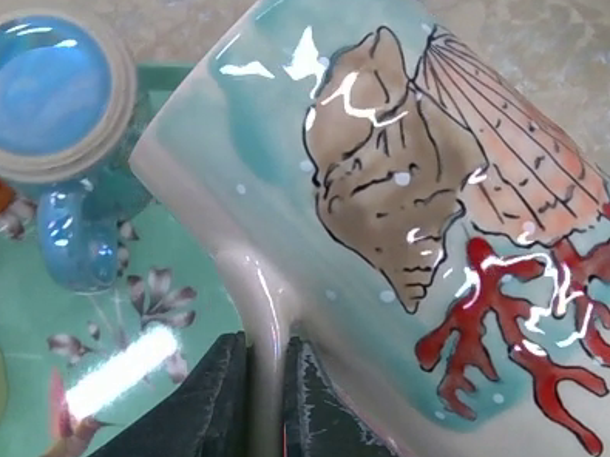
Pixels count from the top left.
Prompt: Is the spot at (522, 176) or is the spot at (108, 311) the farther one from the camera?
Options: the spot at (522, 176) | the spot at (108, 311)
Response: the spot at (108, 311)

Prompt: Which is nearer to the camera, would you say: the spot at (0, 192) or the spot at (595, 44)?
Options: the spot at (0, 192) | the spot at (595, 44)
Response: the spot at (0, 192)

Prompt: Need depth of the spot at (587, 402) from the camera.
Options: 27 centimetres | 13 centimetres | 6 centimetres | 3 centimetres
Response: 13 centimetres

